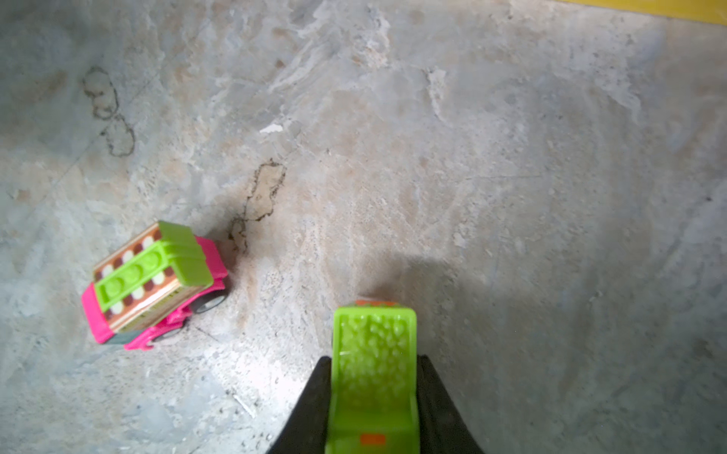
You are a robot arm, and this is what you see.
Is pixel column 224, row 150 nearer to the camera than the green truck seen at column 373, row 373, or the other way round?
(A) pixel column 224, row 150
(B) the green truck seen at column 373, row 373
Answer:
(B)
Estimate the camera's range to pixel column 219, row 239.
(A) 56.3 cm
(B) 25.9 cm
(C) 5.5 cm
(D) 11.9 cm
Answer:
(D)
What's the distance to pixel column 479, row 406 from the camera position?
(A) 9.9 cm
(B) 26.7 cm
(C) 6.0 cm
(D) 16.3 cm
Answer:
(A)
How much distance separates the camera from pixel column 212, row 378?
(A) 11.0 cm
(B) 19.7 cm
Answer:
(A)
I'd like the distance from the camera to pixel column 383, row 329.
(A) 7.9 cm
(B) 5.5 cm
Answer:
(A)
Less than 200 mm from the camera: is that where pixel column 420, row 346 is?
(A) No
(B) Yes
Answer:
(B)
